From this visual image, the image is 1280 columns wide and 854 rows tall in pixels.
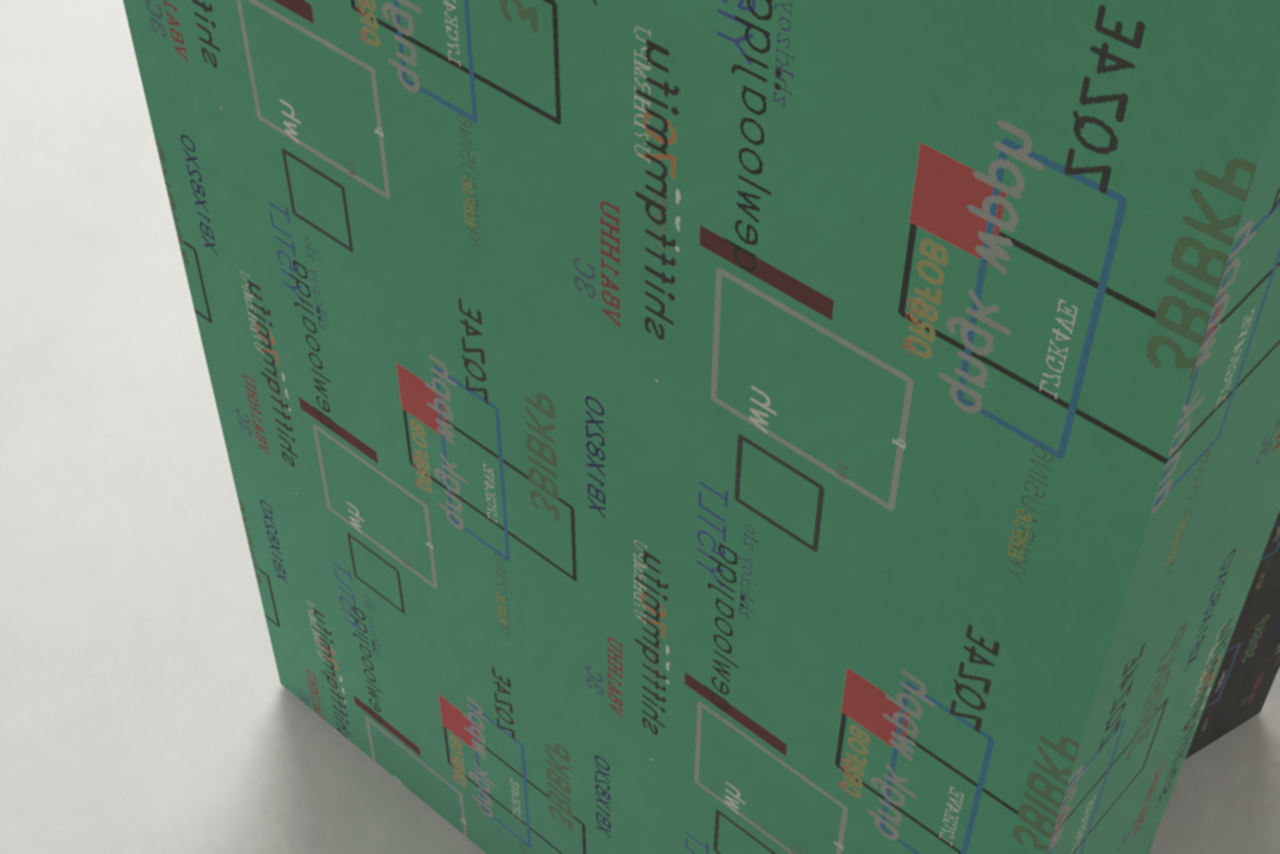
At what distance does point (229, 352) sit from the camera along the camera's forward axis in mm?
361

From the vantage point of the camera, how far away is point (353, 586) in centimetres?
38.4

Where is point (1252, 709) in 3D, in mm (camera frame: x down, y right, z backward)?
(67, 144, -440)

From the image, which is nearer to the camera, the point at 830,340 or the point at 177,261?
the point at 830,340

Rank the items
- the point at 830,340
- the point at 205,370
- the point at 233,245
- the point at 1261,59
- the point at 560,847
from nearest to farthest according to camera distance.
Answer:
the point at 1261,59, the point at 830,340, the point at 233,245, the point at 560,847, the point at 205,370

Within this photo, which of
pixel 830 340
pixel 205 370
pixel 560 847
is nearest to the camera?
pixel 830 340

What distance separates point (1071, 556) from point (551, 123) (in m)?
0.088

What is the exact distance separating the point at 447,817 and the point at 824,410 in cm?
21.3

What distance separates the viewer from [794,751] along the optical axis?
11.67 inches

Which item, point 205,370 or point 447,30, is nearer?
point 447,30

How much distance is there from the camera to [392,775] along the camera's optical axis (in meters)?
0.431

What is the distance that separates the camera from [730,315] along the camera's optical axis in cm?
24.4

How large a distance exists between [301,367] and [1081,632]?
0.165m

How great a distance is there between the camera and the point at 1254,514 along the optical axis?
0.258 metres

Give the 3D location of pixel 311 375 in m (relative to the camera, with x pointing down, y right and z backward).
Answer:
(-0.009, -0.060, -0.341)

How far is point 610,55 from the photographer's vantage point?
231mm

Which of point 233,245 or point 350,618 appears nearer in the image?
point 233,245

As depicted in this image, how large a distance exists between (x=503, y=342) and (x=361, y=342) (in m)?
0.042

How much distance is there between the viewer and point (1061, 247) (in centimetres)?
19.7

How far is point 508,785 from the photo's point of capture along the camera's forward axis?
386 mm

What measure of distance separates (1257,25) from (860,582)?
110 millimetres

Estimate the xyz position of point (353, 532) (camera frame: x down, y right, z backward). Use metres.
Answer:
(0.021, -0.057, -0.368)
